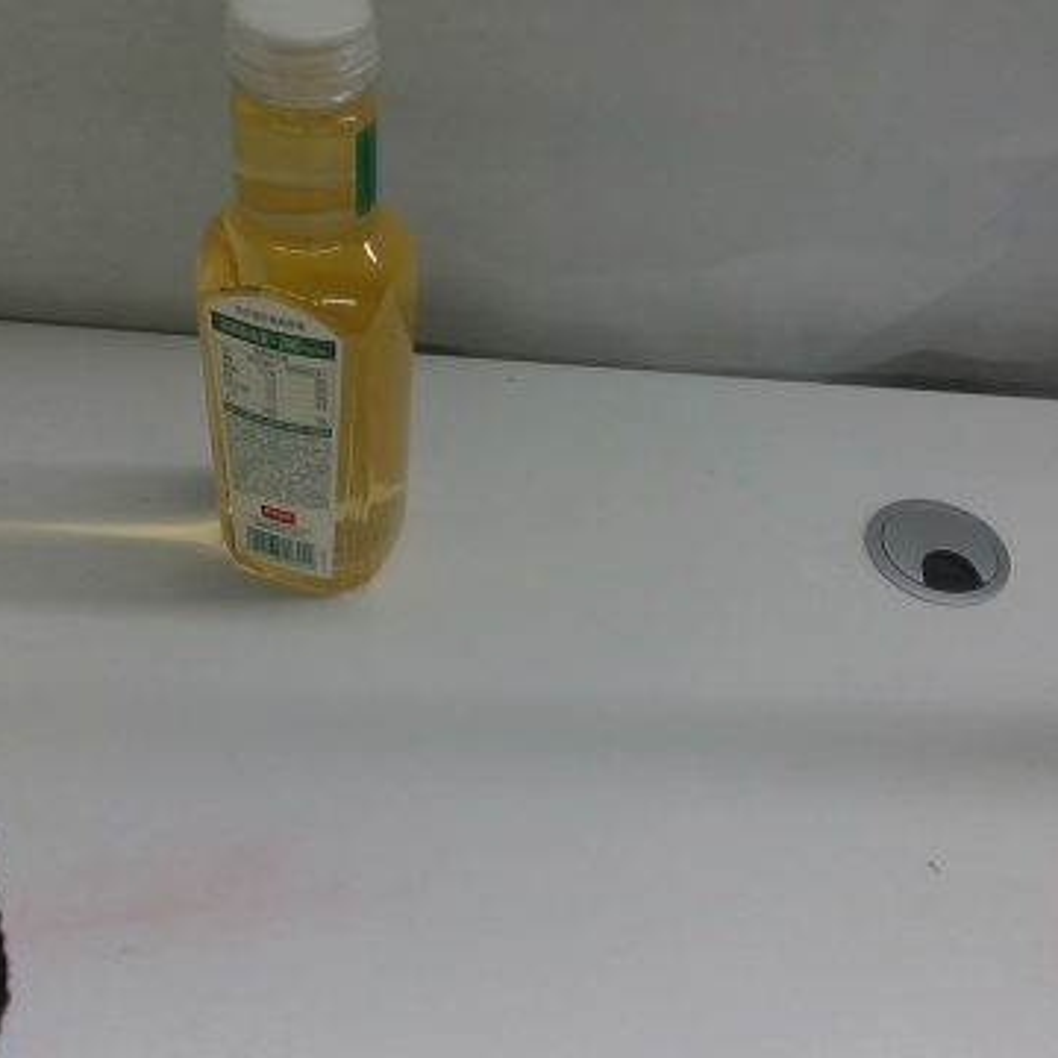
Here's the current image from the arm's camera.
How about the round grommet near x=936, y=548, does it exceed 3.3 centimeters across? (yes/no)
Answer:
Yes.
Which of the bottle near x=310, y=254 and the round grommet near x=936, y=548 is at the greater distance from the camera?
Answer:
The round grommet.
